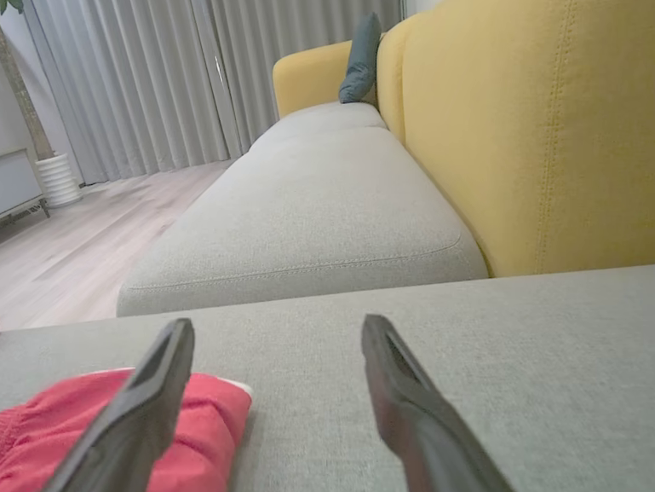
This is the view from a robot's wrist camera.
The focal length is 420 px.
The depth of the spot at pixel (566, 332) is 30.3cm.
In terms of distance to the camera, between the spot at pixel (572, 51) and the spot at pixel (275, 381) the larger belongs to the spot at pixel (572, 51).
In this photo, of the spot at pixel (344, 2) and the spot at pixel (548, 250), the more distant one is the spot at pixel (344, 2).
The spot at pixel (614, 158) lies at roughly 46.3cm from the camera.
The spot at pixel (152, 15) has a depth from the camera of 343.9cm.
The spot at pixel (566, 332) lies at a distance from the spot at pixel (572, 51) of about 28.9cm.
